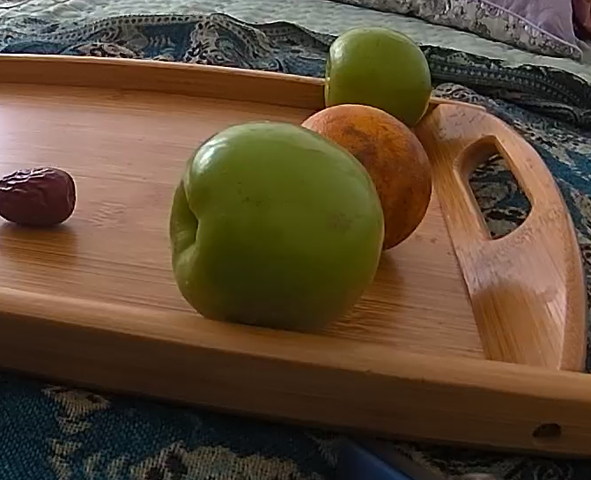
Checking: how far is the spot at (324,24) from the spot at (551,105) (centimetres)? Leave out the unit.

32.9

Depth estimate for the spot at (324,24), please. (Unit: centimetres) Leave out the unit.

71.8

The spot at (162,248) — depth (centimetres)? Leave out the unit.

21.7

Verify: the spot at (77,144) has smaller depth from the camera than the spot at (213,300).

No

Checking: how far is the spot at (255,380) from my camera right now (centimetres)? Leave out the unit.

15.1

